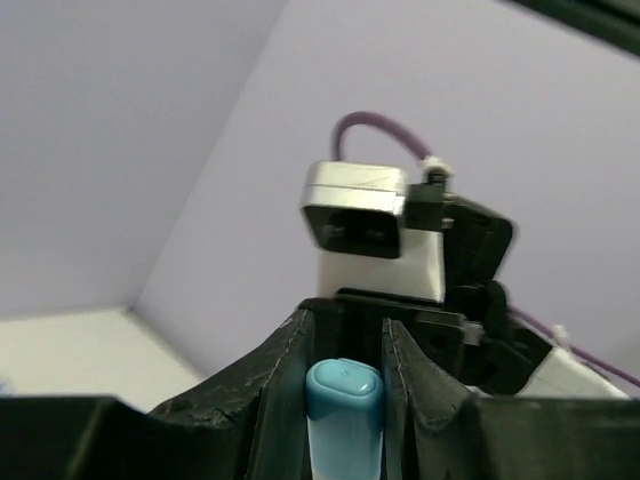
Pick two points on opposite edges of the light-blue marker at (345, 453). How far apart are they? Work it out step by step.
Real size: about 2.0 cm
Endpoints: (310, 453), (381, 453)
Size in pixels = 381 - 310 = 71 px
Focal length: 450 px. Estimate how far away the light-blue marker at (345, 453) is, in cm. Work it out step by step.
Depth = focal length * real size / size in pixels = 450 * 2.0 / 71 = 12.7 cm
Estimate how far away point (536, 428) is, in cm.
3.3
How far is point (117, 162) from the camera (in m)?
0.737
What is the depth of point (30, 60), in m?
0.550
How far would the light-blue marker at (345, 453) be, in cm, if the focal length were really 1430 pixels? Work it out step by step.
Depth = focal length * real size / size in pixels = 1430 * 2.0 / 71 = 40.3 cm
